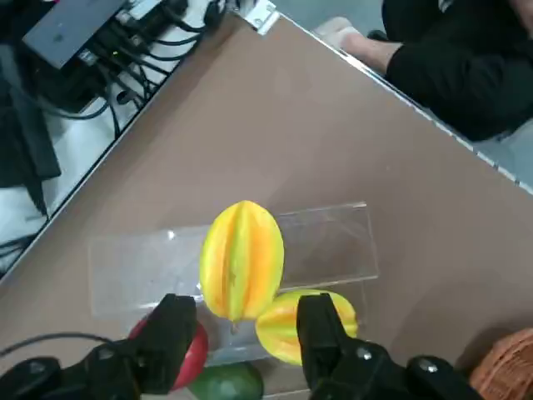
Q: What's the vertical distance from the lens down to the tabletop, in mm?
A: 476 millimeters
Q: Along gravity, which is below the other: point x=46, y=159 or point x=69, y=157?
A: point x=69, y=157
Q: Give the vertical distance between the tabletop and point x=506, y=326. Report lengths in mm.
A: 0 millimeters
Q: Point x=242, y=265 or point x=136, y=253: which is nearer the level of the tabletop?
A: point x=136, y=253
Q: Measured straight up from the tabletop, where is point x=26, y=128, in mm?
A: 56 millimeters
